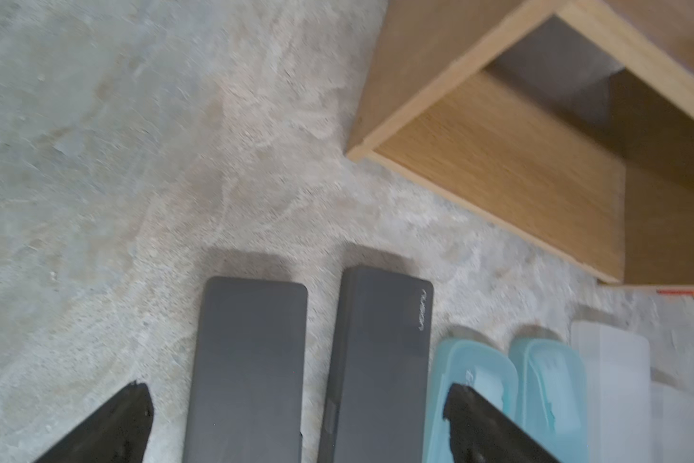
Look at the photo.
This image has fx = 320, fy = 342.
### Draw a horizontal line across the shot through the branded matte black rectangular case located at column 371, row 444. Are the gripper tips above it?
Yes.

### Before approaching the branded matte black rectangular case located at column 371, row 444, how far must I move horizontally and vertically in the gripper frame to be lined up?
Right 47 mm, then down 136 mm.

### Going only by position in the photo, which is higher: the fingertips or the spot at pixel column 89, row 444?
The fingertips.

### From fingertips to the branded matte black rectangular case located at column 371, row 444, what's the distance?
Roughly 158 mm.

